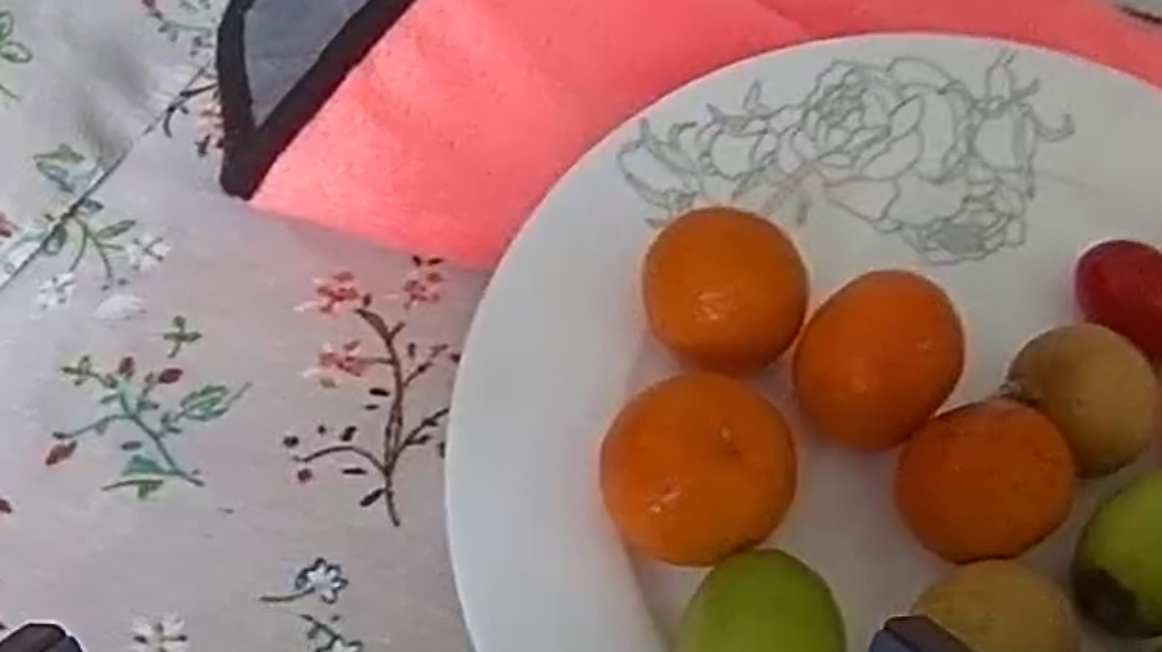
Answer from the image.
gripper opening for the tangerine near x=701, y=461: 1.3 inches
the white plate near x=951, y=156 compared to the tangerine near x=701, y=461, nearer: the tangerine
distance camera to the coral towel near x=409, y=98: 11.3 inches
